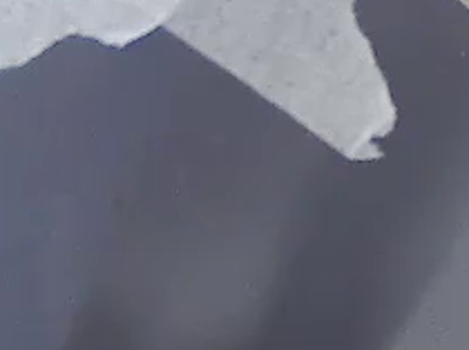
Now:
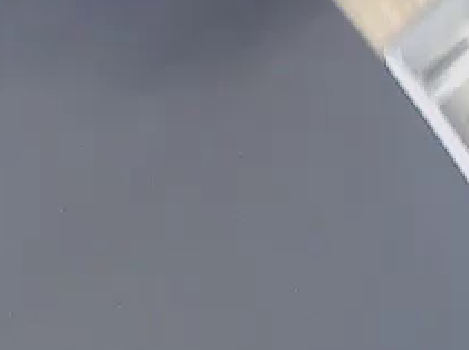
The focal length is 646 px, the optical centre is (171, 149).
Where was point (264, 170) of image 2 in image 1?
out of view
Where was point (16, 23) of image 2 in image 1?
out of view
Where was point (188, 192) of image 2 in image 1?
out of view
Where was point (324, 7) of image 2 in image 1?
out of view
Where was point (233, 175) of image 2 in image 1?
out of view
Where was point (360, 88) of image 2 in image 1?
out of view
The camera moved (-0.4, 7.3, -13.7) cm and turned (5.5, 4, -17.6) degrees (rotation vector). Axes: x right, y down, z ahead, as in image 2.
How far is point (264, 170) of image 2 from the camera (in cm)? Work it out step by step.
Match in image 1: out of view, so can't triangulate
Depth: about 21.1 cm
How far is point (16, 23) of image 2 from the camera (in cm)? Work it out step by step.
Match in image 1: out of view, so can't triangulate
Depth: about 20.8 cm
